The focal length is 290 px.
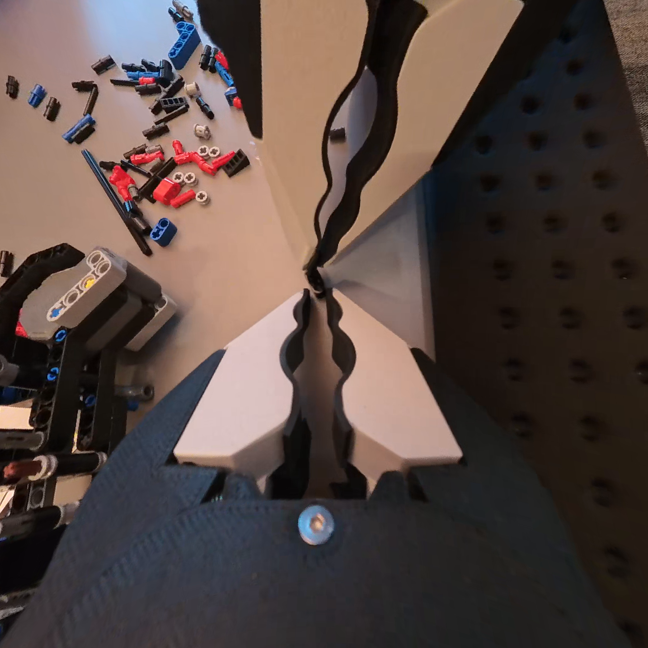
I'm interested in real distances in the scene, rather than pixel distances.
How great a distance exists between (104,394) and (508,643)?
145 millimetres

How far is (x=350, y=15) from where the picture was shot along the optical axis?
0.067 metres

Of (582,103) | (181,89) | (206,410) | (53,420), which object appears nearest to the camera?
(206,410)

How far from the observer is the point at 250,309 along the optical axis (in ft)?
0.512

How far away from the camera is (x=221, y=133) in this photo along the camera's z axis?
0.185m

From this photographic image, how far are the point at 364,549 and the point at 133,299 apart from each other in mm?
131

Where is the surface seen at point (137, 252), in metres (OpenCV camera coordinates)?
(-0.112, -0.043, 0.170)

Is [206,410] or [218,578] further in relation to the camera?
[206,410]

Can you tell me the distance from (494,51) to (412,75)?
0.86 inches

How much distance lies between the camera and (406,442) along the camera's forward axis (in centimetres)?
6.7

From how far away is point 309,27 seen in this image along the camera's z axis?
0.067 m

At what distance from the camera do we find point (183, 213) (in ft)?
0.570

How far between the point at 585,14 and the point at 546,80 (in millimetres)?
48

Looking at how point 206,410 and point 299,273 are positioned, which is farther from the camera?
point 299,273

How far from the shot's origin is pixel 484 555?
4.6cm

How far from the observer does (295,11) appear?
0.065m

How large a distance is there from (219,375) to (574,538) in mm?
135

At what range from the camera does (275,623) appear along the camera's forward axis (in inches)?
1.55

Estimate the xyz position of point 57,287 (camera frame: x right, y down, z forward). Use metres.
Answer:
(-0.118, -0.016, 0.125)

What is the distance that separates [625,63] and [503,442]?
161.9cm

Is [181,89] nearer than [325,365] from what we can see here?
No

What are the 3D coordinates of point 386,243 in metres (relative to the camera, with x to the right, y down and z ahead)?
(0.034, -0.044, 0.157)

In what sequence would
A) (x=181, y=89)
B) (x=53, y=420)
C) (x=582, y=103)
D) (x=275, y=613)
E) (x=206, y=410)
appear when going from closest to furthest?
(x=275, y=613)
(x=206, y=410)
(x=53, y=420)
(x=582, y=103)
(x=181, y=89)
